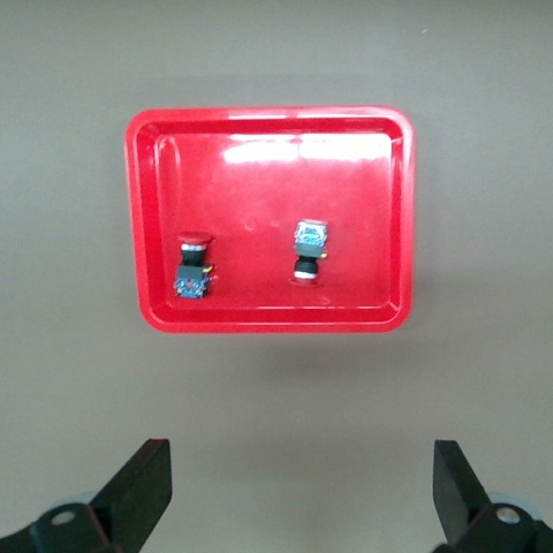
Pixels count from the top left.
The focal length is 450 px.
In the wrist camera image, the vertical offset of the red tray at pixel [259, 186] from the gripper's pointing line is 14.5 cm up.
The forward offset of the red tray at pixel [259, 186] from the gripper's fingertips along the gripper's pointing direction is 39.4 cm.
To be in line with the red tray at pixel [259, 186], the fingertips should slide 7.8 cm left.
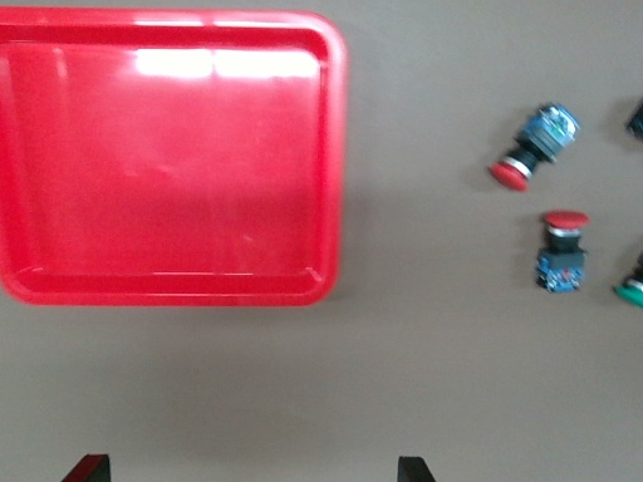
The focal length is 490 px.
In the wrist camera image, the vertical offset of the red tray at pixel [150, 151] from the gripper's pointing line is 16.1 cm up.
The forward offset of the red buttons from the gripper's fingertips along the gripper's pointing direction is 29.6 cm.
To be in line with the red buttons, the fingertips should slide 23.9 cm right.
